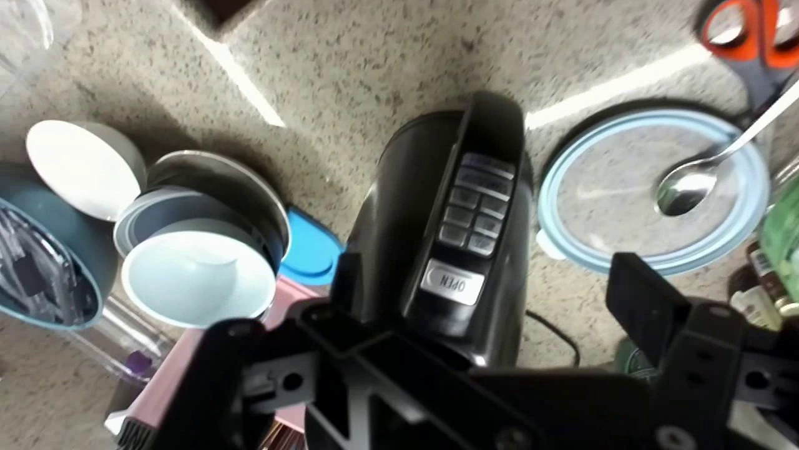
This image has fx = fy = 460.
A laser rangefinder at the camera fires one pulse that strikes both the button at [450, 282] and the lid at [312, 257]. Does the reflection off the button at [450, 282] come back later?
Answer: no
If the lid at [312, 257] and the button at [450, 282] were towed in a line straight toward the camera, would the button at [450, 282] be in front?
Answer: yes
